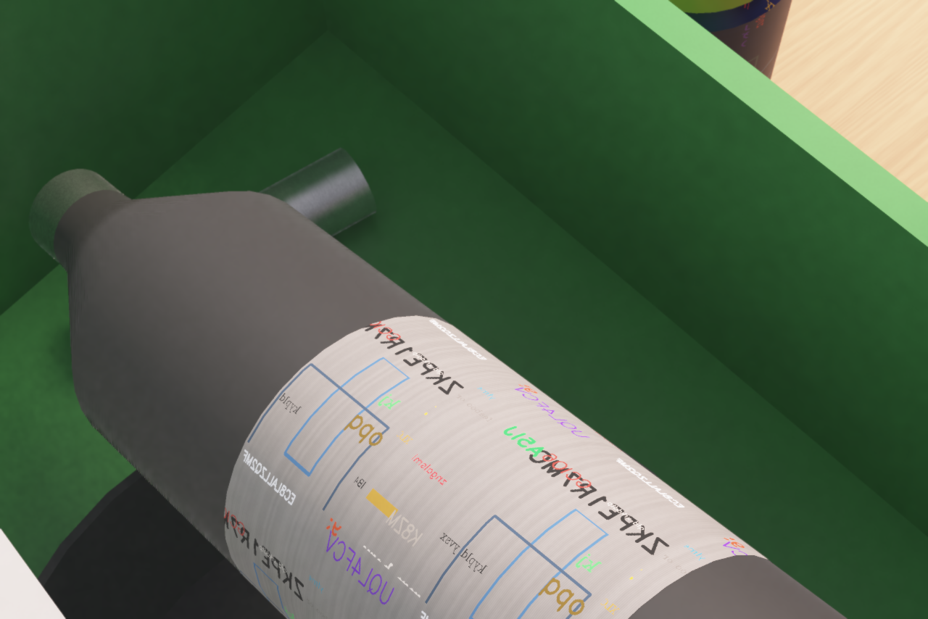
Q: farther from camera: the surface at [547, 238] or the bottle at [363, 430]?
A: The surface at [547, 238]
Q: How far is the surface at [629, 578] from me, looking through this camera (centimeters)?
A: 39.0 centimetres
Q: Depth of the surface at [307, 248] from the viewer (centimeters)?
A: 49.3 centimetres
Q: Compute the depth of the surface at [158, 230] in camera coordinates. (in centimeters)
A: 49.9 centimetres
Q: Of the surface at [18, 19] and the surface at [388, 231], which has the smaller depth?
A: The surface at [18, 19]
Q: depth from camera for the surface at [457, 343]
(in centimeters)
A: 46.4 centimetres
